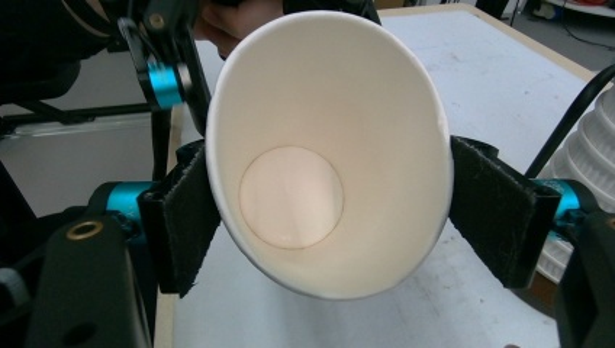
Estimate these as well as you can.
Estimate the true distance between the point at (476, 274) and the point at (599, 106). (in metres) about 0.126 m
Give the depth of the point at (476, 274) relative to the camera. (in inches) about 8.7 in
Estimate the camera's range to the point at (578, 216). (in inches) about 2.9 in
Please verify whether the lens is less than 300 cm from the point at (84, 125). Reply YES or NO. YES
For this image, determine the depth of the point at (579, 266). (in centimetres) about 6.7 cm
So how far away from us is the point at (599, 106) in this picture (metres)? about 0.163 m
